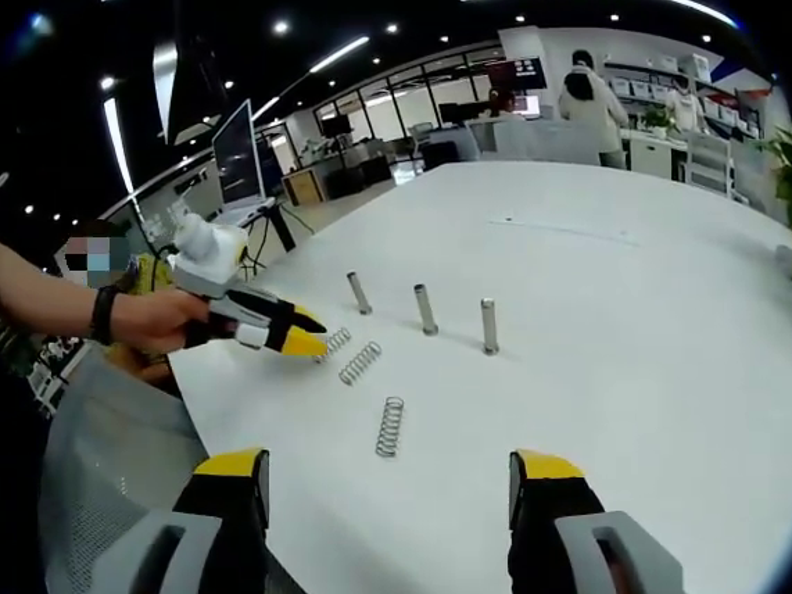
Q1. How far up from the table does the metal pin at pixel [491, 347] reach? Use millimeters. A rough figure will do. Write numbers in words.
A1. fifty-seven millimetres

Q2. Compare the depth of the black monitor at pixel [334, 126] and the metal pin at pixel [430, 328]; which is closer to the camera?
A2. the metal pin

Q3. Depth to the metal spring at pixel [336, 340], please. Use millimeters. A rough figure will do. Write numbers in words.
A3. three hundred fifty-eight millimetres

